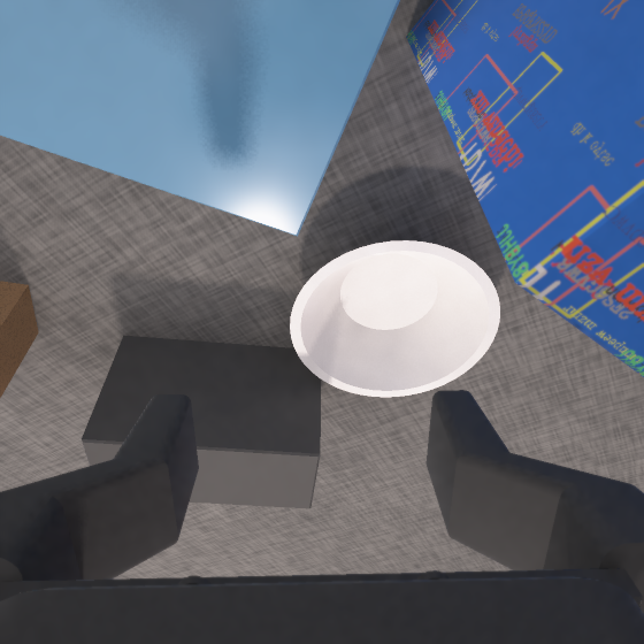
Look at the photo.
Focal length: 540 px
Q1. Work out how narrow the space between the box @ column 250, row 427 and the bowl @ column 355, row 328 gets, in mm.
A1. About 4 mm.

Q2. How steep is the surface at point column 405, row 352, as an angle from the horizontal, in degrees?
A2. About 54°.

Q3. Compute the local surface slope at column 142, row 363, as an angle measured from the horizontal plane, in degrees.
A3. About 90°.

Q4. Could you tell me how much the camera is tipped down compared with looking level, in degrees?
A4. About 49°.

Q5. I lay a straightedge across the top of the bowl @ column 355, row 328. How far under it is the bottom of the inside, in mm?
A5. About 22 mm.

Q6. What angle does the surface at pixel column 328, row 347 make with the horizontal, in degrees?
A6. About 54°.

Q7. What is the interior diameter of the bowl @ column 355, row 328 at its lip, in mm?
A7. About 73 mm.

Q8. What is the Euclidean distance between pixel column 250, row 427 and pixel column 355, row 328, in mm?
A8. About 63 mm.

